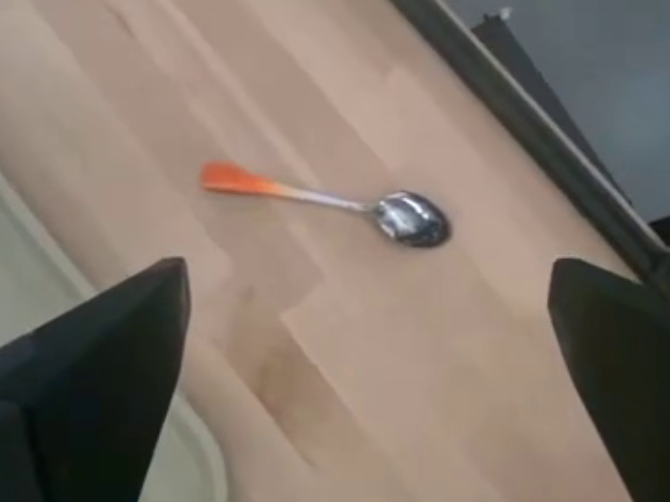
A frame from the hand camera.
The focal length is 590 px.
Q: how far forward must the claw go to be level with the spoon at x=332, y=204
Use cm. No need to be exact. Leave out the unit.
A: 34
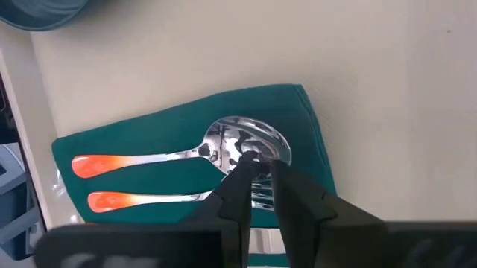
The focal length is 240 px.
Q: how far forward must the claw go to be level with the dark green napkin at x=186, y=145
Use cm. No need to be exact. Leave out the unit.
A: 6
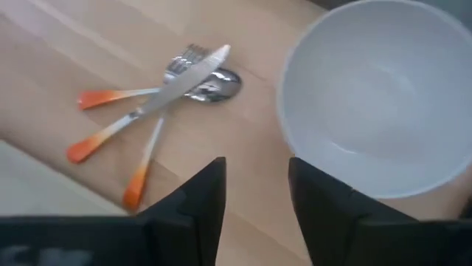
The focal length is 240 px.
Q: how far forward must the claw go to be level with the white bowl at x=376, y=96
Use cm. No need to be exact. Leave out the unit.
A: 14
